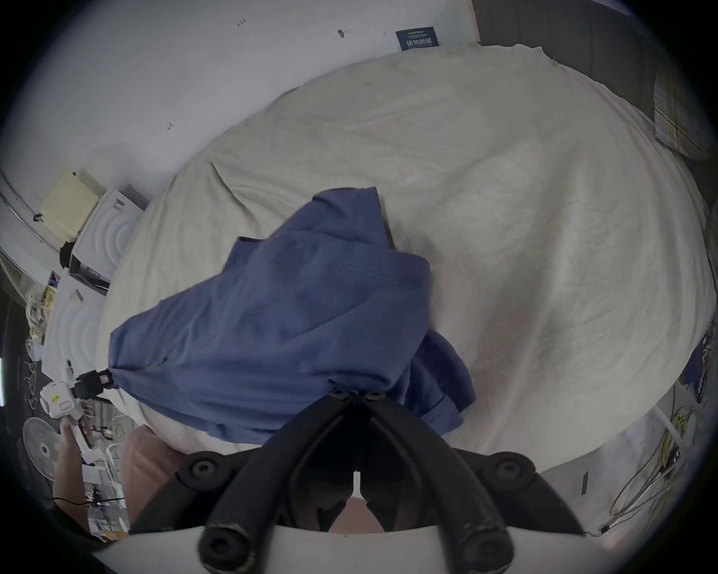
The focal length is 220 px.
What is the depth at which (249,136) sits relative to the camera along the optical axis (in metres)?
0.431

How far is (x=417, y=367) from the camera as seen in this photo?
0.387ft

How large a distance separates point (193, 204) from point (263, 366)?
17.30 inches

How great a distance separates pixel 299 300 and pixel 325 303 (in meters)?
0.020

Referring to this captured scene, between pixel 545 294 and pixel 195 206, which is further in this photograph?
pixel 195 206

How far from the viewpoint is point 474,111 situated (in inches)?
7.78

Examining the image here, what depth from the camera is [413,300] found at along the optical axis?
0.127 meters

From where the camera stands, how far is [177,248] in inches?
12.24

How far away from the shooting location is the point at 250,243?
20.6 centimetres

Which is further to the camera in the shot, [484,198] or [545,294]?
[484,198]

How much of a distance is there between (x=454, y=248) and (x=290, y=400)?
153mm

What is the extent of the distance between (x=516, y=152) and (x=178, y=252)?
0.510m

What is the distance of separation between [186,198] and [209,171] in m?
0.092

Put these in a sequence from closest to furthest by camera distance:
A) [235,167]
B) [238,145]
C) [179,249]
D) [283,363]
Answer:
[283,363]
[179,249]
[235,167]
[238,145]

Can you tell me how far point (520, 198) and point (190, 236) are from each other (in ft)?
1.503

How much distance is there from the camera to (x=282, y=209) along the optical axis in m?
0.227

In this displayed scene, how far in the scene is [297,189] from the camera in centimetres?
23.3

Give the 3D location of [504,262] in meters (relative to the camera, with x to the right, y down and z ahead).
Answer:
(0.099, -0.016, 0.127)

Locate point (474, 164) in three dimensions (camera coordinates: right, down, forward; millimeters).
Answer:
(110, -116, 167)

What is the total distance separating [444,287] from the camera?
13.5 cm

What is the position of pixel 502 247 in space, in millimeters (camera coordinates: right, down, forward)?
(101, -28, 131)

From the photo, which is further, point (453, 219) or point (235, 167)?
point (235, 167)

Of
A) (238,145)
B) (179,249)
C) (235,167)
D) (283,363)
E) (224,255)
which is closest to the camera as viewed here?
(283,363)
